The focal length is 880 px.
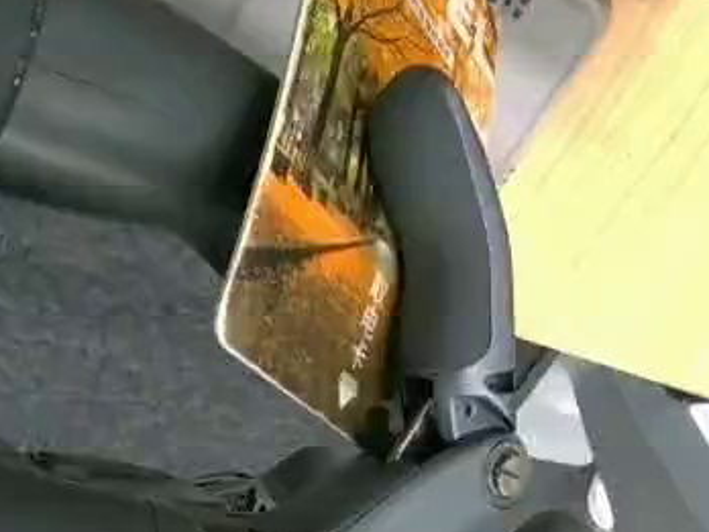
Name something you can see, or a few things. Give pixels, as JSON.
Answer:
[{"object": "card", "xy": [353, 119]}]

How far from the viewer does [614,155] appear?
0.269 meters

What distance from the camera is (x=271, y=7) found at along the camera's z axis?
0.193m

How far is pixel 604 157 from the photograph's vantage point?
26.7 centimetres

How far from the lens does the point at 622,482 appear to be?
1295 mm

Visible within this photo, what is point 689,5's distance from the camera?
244 mm

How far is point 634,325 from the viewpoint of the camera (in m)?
0.319

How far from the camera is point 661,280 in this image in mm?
311
